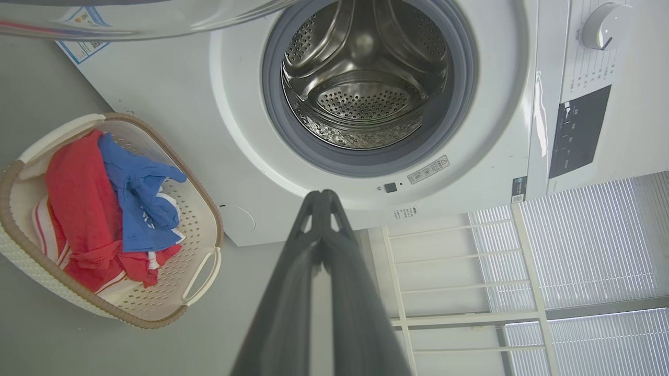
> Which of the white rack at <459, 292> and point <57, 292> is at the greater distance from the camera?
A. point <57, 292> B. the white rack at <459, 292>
B. the white rack at <459, 292>
